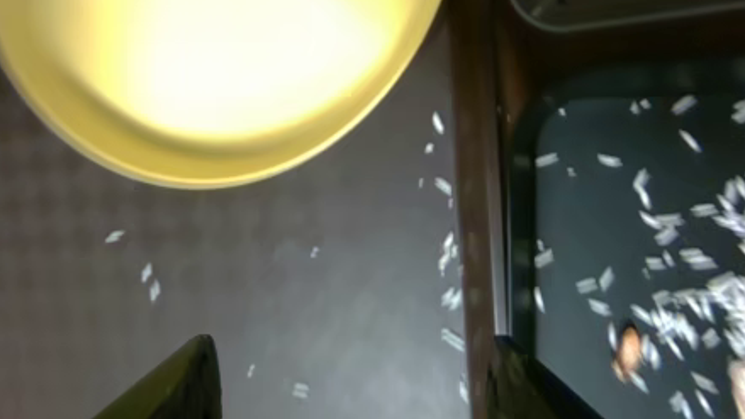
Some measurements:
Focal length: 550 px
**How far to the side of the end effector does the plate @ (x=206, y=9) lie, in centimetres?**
5.3 centimetres left

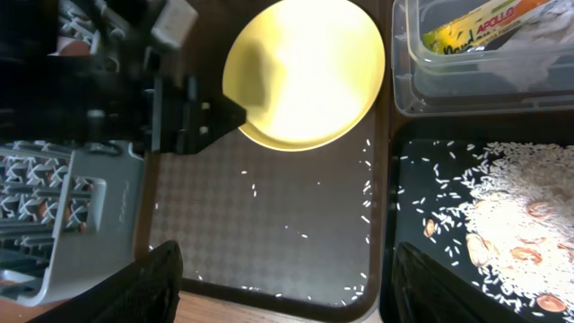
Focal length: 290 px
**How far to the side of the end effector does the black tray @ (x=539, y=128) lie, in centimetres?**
22.3 centimetres right

